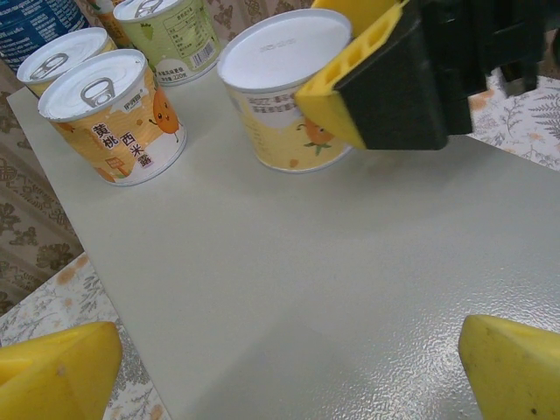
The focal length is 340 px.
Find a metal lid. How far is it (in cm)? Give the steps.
Position in the image: (283, 50)
Endpoints: (219, 72), (351, 28)
Apparent size = sqrt((351 - 219)**2 + (72 - 28)**2) = 139 px
Real size ~ 7.3 cm
Depth = focal length * real size / apparent size = 340 * 7.3 / 139 = 17.9 cm
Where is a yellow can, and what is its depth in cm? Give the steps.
Position in the image: (74, 47)
Endpoints: (23, 82), (105, 30)
Apparent size = sqrt((105 - 23)**2 + (82 - 30)**2) = 97 px
Real size ~ 7.3 cm
Depth = focal length * real size / apparent size = 340 * 7.3 / 97 = 25.6 cm
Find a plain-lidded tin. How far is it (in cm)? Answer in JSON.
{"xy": [106, 105], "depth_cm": 19.8}
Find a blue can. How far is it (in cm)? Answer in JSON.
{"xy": [30, 22], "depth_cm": 27.3}
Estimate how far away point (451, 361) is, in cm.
13.0
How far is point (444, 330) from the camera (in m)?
0.137
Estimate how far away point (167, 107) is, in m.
0.238
